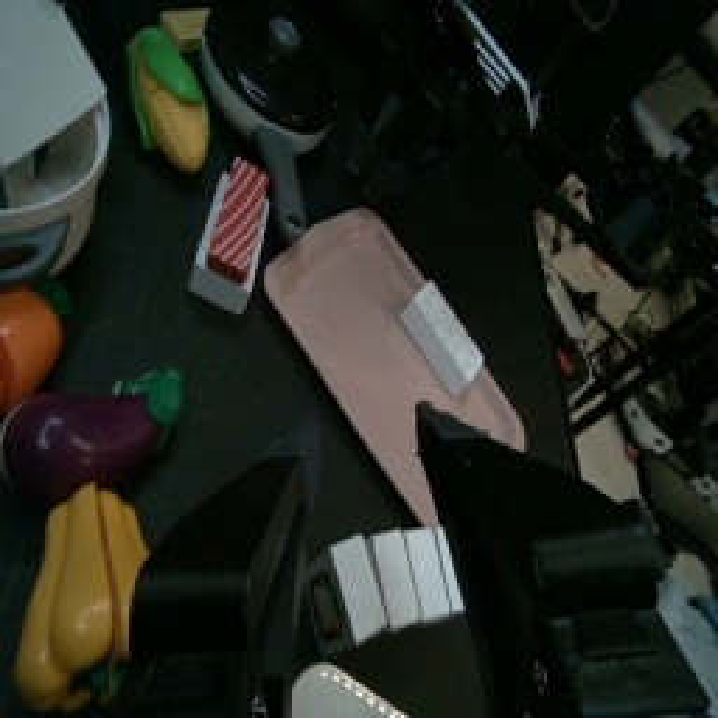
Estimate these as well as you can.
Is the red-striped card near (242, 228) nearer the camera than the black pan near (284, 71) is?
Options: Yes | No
Yes
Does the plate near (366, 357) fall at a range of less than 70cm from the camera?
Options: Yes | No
Yes
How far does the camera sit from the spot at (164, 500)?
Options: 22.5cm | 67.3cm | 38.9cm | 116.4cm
22.5cm
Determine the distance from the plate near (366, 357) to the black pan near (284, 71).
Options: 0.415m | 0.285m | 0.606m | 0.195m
0.195m
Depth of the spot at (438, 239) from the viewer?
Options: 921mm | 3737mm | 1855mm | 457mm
457mm
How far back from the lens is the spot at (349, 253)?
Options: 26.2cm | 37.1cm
37.1cm
